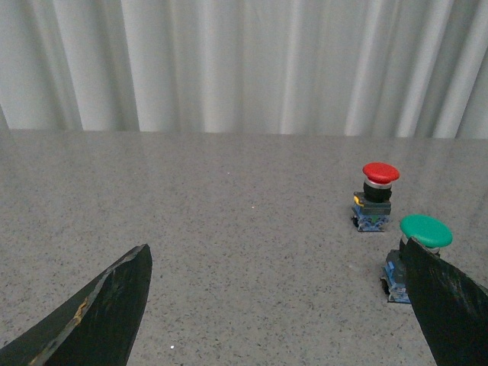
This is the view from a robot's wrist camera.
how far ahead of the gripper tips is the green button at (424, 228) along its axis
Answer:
About 119 mm.
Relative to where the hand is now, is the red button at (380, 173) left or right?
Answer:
Right.
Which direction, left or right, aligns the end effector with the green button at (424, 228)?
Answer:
Right.
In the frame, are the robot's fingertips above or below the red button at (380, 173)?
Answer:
Below.
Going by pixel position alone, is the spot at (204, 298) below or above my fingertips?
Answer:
Below.
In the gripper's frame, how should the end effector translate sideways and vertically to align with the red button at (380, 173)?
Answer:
138 mm right, 81 mm down.
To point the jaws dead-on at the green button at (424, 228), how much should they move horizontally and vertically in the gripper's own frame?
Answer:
138 mm right, 82 mm down.
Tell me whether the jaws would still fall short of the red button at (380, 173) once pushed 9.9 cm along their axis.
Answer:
Yes.
